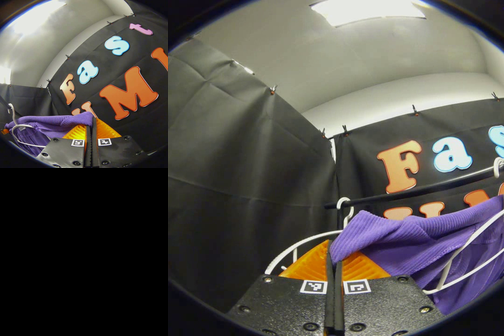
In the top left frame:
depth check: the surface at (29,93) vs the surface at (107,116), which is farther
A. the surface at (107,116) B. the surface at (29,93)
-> B.
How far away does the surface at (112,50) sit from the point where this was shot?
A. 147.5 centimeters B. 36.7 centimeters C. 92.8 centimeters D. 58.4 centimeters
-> D.
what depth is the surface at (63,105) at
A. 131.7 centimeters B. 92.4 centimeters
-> B.
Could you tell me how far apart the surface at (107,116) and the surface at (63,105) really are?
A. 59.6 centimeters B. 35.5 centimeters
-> A.
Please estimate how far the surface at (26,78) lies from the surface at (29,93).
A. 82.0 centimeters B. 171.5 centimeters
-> B.
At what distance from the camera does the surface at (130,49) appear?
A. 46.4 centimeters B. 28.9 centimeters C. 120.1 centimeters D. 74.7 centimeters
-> A.
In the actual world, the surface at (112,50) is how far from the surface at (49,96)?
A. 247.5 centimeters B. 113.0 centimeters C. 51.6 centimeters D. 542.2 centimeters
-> B.
